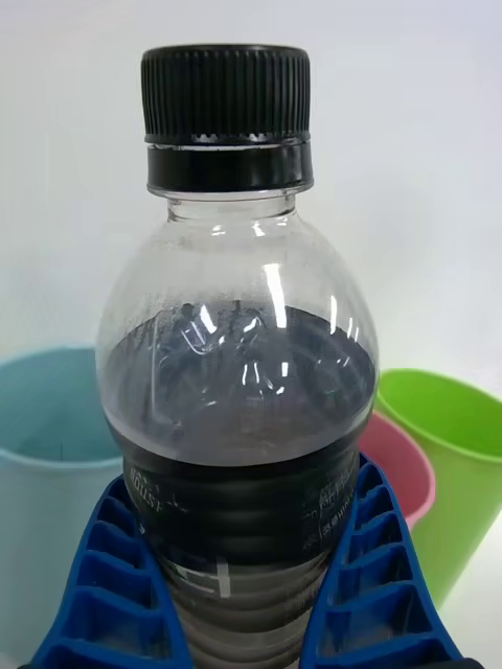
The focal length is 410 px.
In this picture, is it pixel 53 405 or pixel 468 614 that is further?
pixel 468 614

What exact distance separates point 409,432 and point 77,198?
37.7cm

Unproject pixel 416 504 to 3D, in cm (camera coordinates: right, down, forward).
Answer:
(11.9, 11.9, 29.1)

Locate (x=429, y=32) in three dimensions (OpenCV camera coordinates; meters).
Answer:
(0.192, -0.325, 0.435)

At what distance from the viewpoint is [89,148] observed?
374 millimetres

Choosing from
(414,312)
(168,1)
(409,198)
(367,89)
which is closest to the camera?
(168,1)

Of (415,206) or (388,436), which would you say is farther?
(415,206)

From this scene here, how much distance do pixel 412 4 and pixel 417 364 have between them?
0.487 meters

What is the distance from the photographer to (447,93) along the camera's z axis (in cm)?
47.6

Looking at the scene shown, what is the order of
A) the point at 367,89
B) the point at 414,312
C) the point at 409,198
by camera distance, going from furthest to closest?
the point at 414,312 → the point at 409,198 → the point at 367,89

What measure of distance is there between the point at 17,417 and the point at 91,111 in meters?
0.279

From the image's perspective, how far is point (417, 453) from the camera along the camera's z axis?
33.0cm

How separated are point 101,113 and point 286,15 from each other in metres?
0.192

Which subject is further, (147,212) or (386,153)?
(386,153)

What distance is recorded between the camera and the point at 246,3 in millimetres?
366

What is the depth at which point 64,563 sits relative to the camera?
28.4cm

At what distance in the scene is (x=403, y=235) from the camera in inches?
21.34

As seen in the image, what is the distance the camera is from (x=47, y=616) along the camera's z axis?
30.4 centimetres

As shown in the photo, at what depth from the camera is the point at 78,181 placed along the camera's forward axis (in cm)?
38.3

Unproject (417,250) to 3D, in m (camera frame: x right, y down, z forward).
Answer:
(0.233, -0.120, 0.566)

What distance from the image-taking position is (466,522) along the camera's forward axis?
15.03 inches

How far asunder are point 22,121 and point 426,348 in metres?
0.623

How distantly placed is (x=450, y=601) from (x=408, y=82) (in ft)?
1.926
